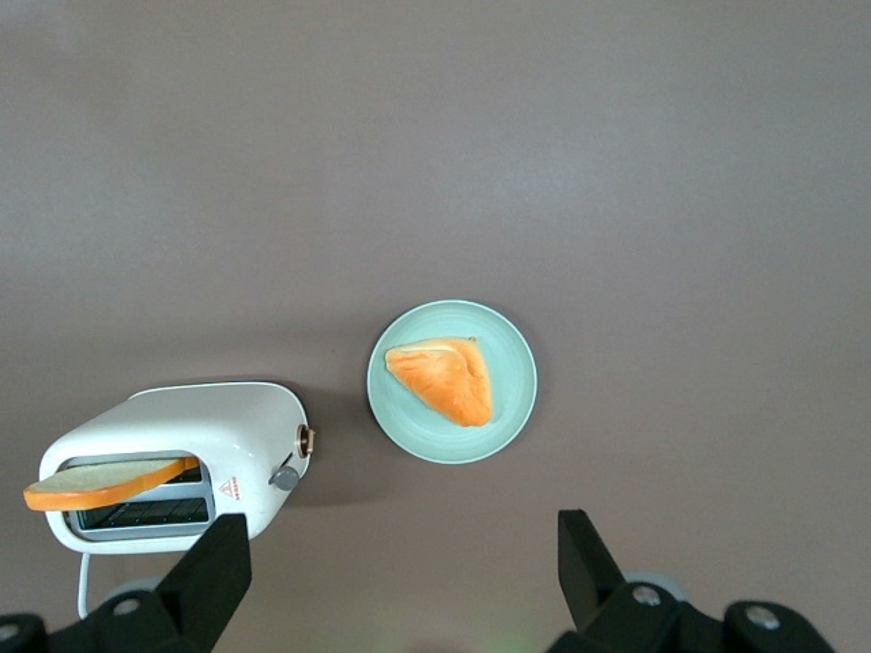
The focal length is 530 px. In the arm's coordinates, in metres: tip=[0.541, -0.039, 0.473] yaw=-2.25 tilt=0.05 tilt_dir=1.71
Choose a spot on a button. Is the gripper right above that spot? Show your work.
Button: pixel (286, 478)
Where the gripper would land: (447, 308)
Offset right in the picture ≈ -0.156 m
Offset up in the picture ≈ -0.146 m
Picture right, in the arm's axes = (cos(yaw), sin(yaw)) = (cos(-2.25), sin(-2.25)) = (-0.628, -0.778)
Picture up, in the arm's axes = (-sin(yaw), cos(yaw)) = (0.778, -0.628)
Move = offset right × picture right + offset up × picture up = -0.156 × (-0.628, -0.778) + (-0.146) × (0.778, -0.628) = (-0.016, 0.213) m
New position = tip + move = (0.541, -0.039) + (-0.016, 0.213) = (0.525, 0.174) m
Distance to move = √((-0.016)² + 0.213²) = 0.214 m
Lined up (within 0.02 m)? 0.214 ≥ 0.02, so no
